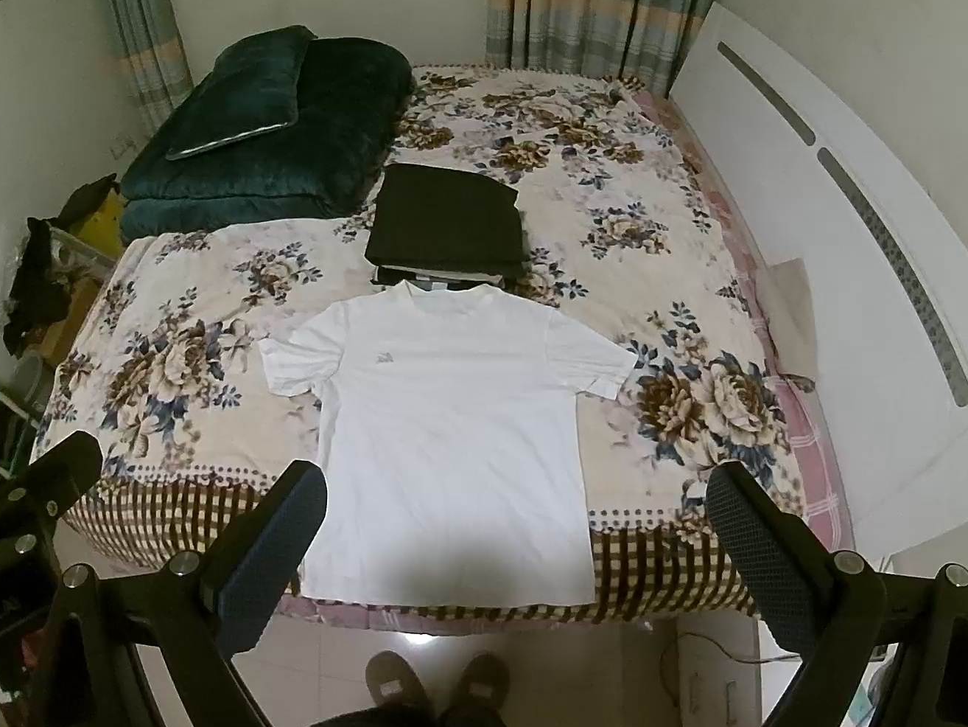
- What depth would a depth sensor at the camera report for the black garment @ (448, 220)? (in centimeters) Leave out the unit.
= 67.2
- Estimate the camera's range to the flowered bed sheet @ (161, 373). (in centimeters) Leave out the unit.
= 57.5
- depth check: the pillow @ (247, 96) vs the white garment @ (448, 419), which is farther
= pillow
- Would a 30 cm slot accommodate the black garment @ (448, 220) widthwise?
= Yes
